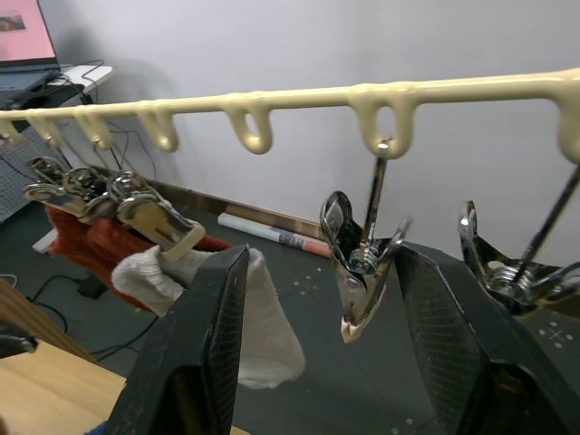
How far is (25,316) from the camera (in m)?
0.497

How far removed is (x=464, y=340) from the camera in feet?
0.213

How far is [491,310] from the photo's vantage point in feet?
0.218

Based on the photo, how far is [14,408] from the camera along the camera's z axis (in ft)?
1.099

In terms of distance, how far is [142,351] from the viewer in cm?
6.7

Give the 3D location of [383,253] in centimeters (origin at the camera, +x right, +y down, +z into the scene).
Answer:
(2.7, 0.9, 10.0)

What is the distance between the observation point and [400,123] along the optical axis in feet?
0.303

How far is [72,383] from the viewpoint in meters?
0.346

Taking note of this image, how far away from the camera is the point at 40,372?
358 mm

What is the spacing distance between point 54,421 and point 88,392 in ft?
0.109

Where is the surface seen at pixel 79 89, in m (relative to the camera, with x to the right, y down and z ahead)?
(-0.632, -0.397, 1.039)

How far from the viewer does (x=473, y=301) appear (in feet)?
0.224

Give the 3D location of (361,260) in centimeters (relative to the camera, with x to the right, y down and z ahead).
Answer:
(2.1, 1.1, 10.2)
